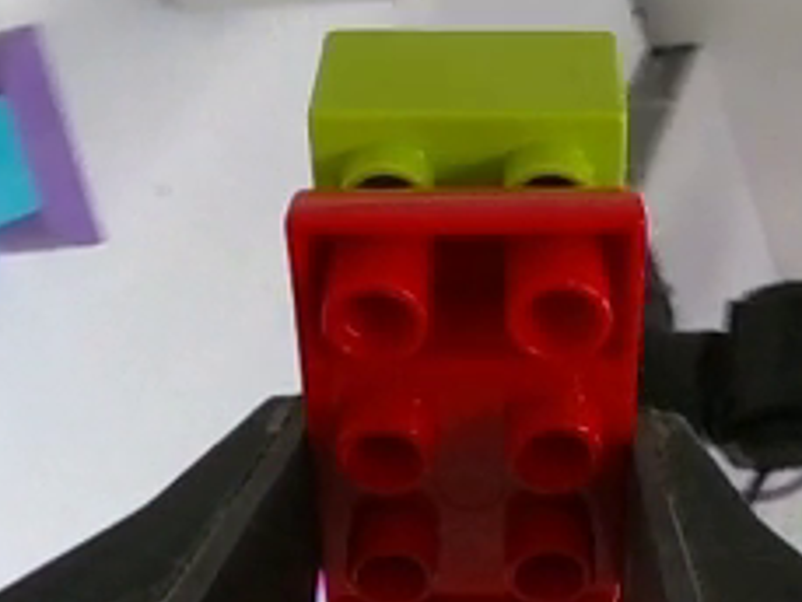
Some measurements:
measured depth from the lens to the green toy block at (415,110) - 13.4 centimetres
